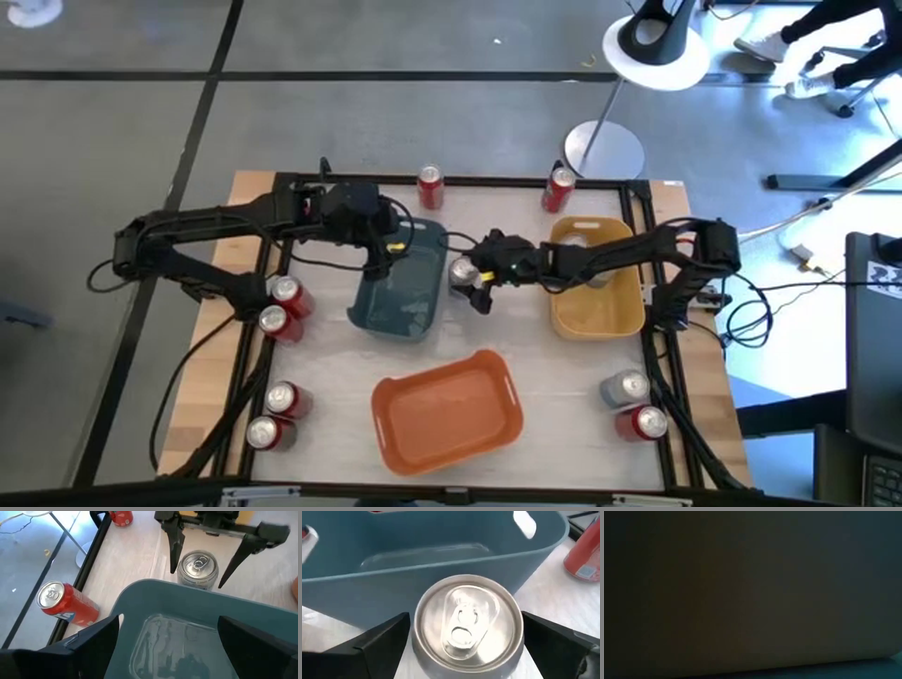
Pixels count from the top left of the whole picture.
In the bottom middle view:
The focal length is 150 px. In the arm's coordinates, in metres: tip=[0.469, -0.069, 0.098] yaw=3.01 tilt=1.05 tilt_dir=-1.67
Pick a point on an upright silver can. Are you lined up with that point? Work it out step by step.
Upright silver can: pixel (468, 624)
Going straight down, the gripper lands at: (465, 621)
Gap right in the image ≈ 0.000 m
Gap up in the image ≈ -0.014 m
Image right, in the arm's axes = (cos(yaw), sin(yaw)) = (cos(3.01), sin(3.01)) = (-0.991, 0.131)
Image up, in the arm's axes = (-sin(yaw), cos(yaw)) = (-0.131, -0.991)
Move = gap right × image right + gap up × image up = 0.000 × (-0.991, 0.131) + (-0.014) × (-0.131, -0.991) = (0.002, 0.014) m
Goal = tip + move = (0.469, -0.069) + (0.002, 0.014) = (0.471, -0.055) m
Distance to move = √(0.002² + 0.014²) = 0.014 m
Lined up (within 0.02 m)? 0.014 < 0.02, so yes
